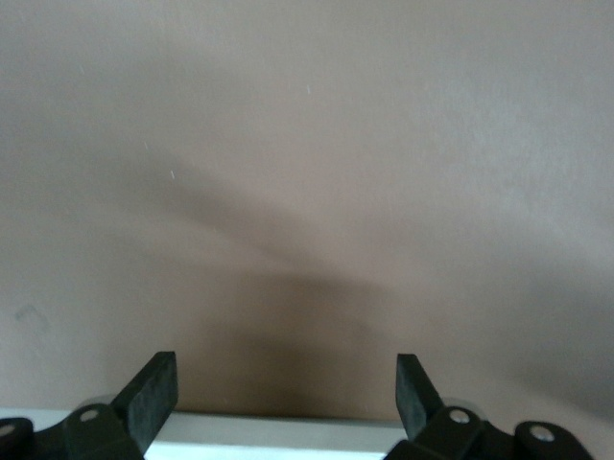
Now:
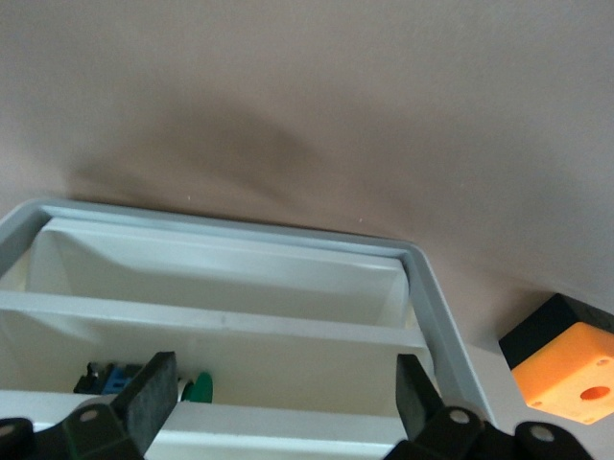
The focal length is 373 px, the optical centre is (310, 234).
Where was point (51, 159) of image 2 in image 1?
[118, 379]
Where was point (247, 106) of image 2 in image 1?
[271, 334]
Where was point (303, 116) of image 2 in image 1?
[314, 338]
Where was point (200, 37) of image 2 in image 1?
[237, 295]
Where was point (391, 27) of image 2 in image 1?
[371, 280]
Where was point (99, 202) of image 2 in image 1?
hidden
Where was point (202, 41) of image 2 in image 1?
[239, 297]
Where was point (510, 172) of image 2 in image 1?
[481, 363]
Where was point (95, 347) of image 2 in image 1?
out of view
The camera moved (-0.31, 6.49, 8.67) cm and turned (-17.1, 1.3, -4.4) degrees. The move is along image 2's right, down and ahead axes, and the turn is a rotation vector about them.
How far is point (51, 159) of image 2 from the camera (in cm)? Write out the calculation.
Same point in image 1: (118, 379)
Lens distortion: small
Without the rotation = (118, 379) rotated by (17.1, -1.3, 4.4) degrees = (113, 248)
Parallax in y = 248 - 159 = 89 px
Pixels from centre = 248 - 234 = 14 px
Depth = (focal length · move down - pixels from centre · move ahead) / parallax = (373 · 6.49 - 14 · 8.67) / 89 = (2420.77 - 121.38) / 89 = 2299.39 / 89 = 25.8 cm
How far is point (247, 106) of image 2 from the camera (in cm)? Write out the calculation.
Same point in image 1: (271, 334)
Lens distortion: small
Without the rotation = (271, 334) rotated by (17.1, -1.3, 4.4) degrees = (261, 217)
Parallax in y = 217 - 106 = 111 px
Pixels from centre = 217 - 234 = -17 px
Depth = (focal length · move down - pixels from centre · move ahead) / parallax = (373 · 6.49 - (-17) · 8.67) / 111 = (2420.77 - (-147.39)) / 111 = 2568.16 / 111 = 23.1 cm
